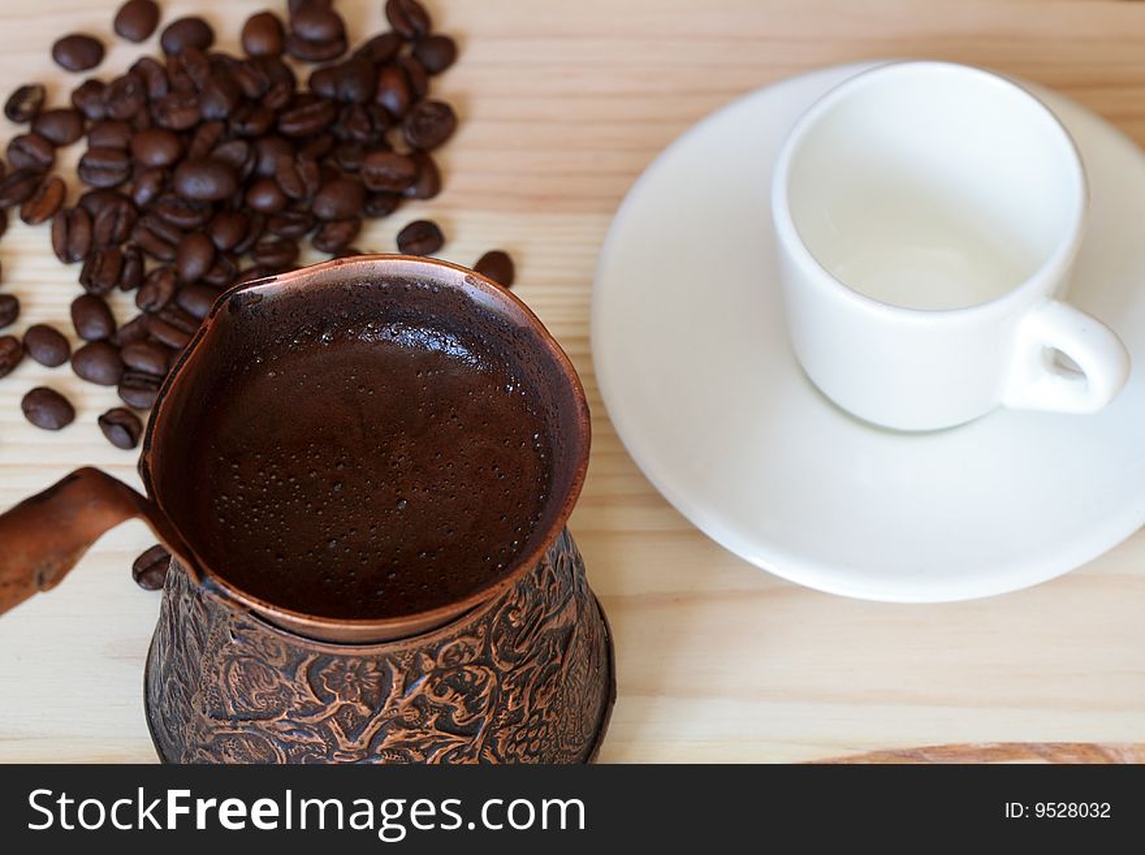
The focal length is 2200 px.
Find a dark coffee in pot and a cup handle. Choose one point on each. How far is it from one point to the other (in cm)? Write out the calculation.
Dark coffee in pot: at (367, 454), depth ≈ 36.6 cm
Cup handle: at (1061, 379), depth ≈ 41.2 cm
Difference across the image ≈ 12.7 cm
Depth difference = 41.2 − 36.6 = 4.6 cm
Straight-line distance = √(difference across the image² + depth difference²) = √(12.7² + 4.6²) = 13.5 cm
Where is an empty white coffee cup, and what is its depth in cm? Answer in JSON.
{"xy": [938, 251], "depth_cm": 46.5}
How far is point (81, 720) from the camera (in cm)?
42.5
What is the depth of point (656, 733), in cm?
42.4
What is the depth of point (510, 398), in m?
0.371
